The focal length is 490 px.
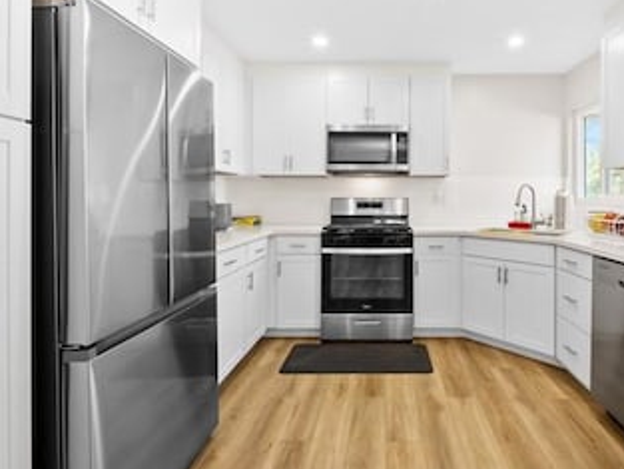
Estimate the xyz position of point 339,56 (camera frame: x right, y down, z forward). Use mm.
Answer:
(274, -1603, 4243)

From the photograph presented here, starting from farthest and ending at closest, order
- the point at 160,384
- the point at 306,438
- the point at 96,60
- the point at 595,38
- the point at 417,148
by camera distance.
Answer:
the point at 417,148 → the point at 595,38 → the point at 306,438 → the point at 160,384 → the point at 96,60

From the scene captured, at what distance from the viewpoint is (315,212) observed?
4884mm

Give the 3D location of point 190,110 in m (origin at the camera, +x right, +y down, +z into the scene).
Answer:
(-0.49, -0.53, 2.09)

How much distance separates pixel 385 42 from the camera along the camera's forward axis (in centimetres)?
381

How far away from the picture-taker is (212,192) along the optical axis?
2.33 meters

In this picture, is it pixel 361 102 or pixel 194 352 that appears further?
pixel 361 102

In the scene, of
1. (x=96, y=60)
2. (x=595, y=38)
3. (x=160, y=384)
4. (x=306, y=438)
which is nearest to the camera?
(x=96, y=60)

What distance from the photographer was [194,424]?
2.26m

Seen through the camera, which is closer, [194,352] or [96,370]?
[96,370]

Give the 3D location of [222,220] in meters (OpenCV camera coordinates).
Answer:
(-0.68, -0.14, 4.06)

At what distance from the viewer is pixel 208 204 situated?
229 centimetres

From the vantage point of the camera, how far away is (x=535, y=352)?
342 cm

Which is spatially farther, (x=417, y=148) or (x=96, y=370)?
(x=417, y=148)

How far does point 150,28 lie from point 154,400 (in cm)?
148

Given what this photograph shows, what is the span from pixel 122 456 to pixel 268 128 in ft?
10.9

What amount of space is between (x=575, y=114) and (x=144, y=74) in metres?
4.08

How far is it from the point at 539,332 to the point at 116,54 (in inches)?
123

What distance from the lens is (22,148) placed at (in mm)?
1413

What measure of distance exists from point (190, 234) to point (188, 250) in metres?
0.07

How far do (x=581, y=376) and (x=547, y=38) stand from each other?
8.16 feet

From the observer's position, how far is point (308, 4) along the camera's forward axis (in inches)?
122

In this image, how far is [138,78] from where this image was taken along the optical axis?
171 centimetres
